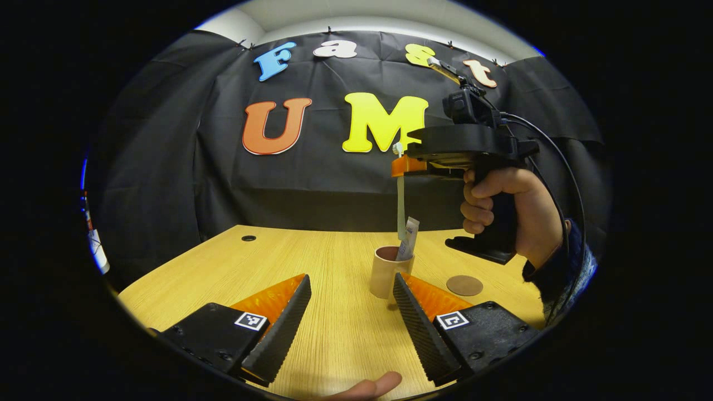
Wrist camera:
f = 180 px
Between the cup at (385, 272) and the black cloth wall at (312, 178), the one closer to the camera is the cup.
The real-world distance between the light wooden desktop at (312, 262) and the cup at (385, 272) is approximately 20 centimetres.
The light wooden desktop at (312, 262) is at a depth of 40 centimetres.
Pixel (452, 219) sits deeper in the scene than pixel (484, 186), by 53 centimetres.
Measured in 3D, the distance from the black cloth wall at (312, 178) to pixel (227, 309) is 57 centimetres.
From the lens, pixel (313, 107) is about 57 centimetres away.
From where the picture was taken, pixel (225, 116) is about 52 centimetres away.
